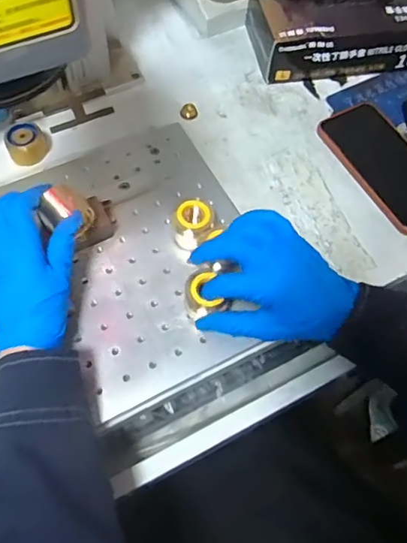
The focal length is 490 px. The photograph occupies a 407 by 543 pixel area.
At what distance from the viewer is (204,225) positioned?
1.541ft

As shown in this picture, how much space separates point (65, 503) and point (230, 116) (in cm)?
42.4

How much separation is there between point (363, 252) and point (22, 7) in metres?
0.405

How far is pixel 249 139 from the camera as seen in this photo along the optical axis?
558 millimetres

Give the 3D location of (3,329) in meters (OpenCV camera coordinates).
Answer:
(-0.162, 0.045, 0.398)

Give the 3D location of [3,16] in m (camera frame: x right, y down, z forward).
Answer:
(-0.079, -0.101, 0.177)

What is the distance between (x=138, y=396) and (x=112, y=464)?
0.245 ft

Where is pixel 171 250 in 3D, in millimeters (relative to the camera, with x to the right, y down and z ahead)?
(-32, -23, 483)

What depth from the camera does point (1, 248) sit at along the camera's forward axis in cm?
39.5

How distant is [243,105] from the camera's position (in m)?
0.579

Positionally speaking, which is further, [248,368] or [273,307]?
[248,368]

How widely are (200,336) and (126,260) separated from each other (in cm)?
10.2

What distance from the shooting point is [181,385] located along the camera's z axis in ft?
1.433

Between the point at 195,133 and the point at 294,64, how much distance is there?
15.5 centimetres

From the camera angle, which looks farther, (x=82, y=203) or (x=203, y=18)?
(x=203, y=18)

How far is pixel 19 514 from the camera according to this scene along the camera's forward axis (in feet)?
1.123

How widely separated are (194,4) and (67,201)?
1.201 feet

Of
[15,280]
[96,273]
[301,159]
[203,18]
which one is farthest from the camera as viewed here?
[203,18]

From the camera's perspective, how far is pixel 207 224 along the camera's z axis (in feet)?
1.559

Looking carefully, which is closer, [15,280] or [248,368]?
[15,280]

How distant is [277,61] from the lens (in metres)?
0.575

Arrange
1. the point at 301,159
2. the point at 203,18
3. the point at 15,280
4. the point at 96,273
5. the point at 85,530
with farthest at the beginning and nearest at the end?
the point at 203,18 > the point at 301,159 > the point at 96,273 > the point at 15,280 > the point at 85,530

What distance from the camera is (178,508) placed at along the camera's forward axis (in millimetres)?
503
